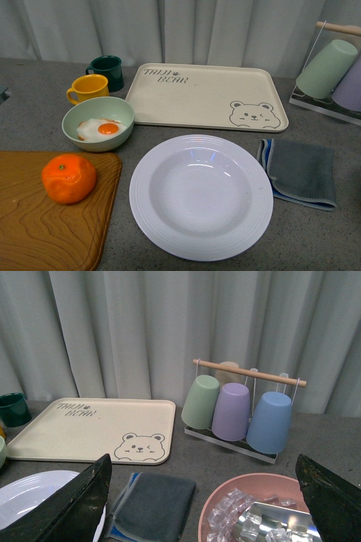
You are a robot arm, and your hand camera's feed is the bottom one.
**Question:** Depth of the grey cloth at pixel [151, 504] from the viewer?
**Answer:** In camera coordinates, the grey cloth at pixel [151, 504] has a depth of 381 millimetres.

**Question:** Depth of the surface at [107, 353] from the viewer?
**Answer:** In camera coordinates, the surface at [107, 353] has a depth of 641 millimetres.

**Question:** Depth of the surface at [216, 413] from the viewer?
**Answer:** In camera coordinates, the surface at [216, 413] has a depth of 470 millimetres.

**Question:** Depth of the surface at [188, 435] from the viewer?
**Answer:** In camera coordinates, the surface at [188, 435] has a depth of 579 millimetres.

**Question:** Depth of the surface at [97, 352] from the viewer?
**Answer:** In camera coordinates, the surface at [97, 352] has a depth of 647 millimetres.

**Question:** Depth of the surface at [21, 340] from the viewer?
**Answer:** In camera coordinates, the surface at [21, 340] has a depth of 623 millimetres.

